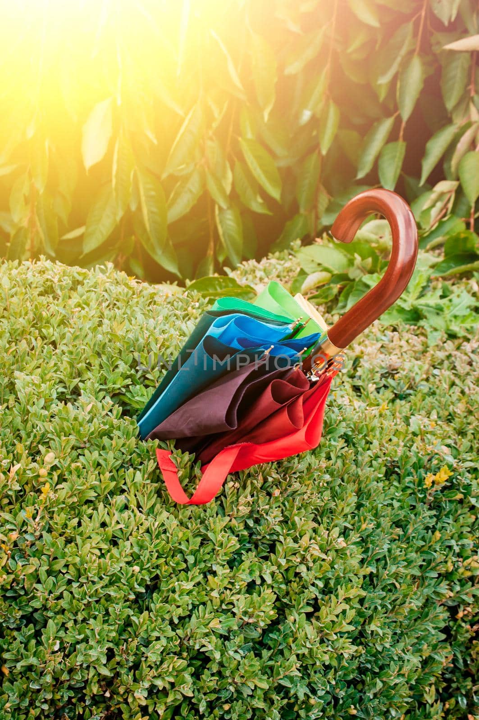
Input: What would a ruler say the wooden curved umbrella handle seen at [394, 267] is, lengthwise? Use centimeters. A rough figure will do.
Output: Around 15 centimeters, longest side.
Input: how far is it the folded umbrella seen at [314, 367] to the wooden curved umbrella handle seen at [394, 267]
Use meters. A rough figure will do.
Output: They're about 0.13 meters apart.
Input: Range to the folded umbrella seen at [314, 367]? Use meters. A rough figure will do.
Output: I'd say 0.88 meters.
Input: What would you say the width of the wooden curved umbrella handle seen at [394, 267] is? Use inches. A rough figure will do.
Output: 3 inches, roughly.
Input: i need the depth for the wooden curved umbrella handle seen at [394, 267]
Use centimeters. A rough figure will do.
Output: Roughly 82 centimeters from the viewpoint.
